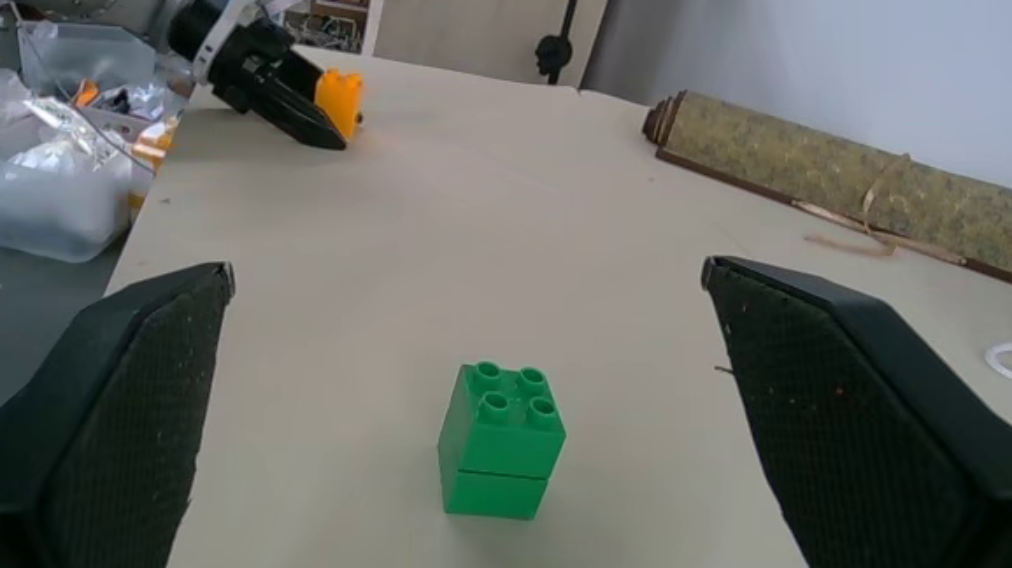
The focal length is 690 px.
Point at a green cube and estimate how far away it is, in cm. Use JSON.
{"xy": [504, 428], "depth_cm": 21.4}
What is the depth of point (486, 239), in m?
0.412
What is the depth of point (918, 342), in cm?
6.9
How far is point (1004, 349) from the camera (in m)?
0.414
